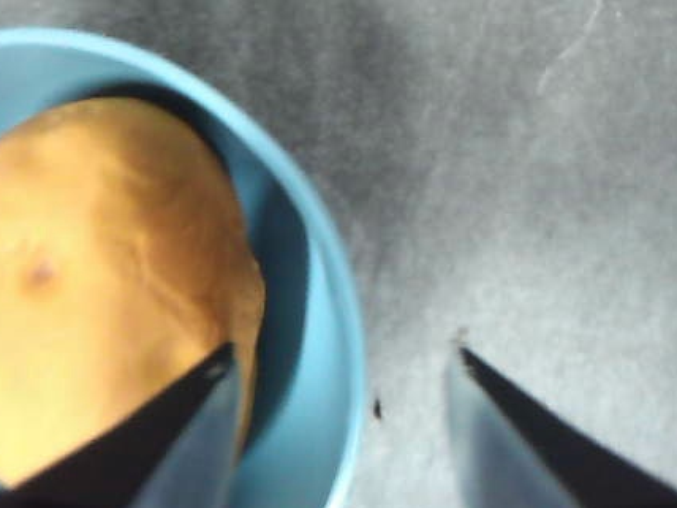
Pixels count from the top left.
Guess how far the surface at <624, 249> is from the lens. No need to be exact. 168 millimetres
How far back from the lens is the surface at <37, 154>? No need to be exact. 136 millimetres
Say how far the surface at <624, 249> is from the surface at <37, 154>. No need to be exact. 130 millimetres
